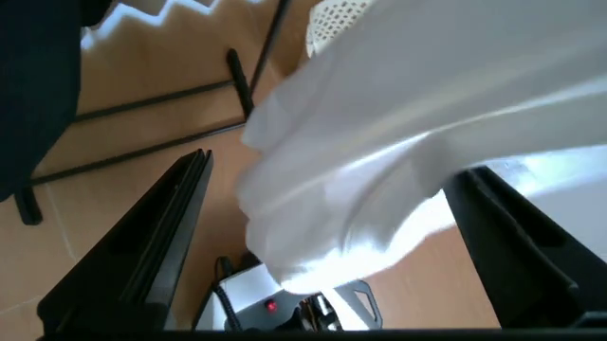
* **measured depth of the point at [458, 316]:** 1297 mm
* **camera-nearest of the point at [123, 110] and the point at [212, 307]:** the point at [212, 307]
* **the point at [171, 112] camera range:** 1060 mm
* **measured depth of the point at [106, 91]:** 1009 mm
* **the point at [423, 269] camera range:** 1278 mm
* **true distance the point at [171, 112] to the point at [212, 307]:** 650 mm
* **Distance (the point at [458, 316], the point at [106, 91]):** 1601 mm
